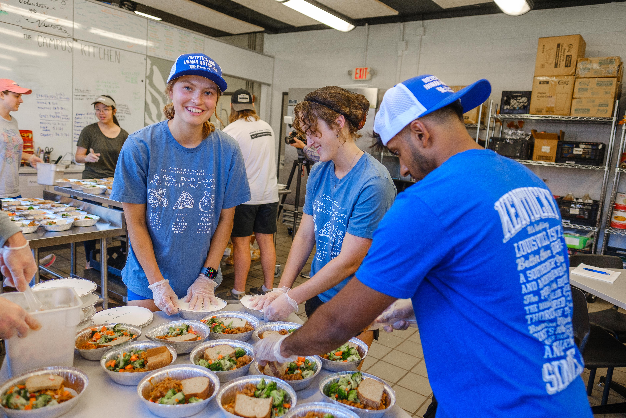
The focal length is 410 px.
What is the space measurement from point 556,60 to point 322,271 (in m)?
4.29

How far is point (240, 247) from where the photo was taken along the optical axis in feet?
11.4

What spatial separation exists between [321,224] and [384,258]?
90 cm

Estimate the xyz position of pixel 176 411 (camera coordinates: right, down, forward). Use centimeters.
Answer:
(-33, 49, 98)

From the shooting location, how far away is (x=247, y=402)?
103 centimetres

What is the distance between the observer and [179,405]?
97cm

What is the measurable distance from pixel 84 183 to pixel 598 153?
205 inches

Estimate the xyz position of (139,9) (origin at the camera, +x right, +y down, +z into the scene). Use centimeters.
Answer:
(-271, -312, 636)

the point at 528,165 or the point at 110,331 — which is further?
the point at 528,165

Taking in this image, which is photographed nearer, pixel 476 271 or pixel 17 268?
pixel 476 271

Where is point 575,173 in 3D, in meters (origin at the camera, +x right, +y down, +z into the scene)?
(3.19, -0.43, 4.94)

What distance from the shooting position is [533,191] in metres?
0.81

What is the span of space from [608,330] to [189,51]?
236 inches

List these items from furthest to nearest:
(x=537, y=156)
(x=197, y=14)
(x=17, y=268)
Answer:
(x=197, y=14) > (x=537, y=156) > (x=17, y=268)

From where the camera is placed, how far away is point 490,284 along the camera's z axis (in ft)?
2.45

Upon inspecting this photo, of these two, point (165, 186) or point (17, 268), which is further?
point (165, 186)

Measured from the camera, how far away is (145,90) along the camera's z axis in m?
5.70

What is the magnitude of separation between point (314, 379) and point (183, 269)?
770 millimetres

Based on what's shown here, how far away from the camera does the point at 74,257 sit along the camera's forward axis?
141 inches

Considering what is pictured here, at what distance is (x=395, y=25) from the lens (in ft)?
20.4

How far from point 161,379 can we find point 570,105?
194 inches

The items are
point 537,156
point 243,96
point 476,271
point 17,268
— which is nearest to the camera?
point 476,271

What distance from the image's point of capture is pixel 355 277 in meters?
0.83
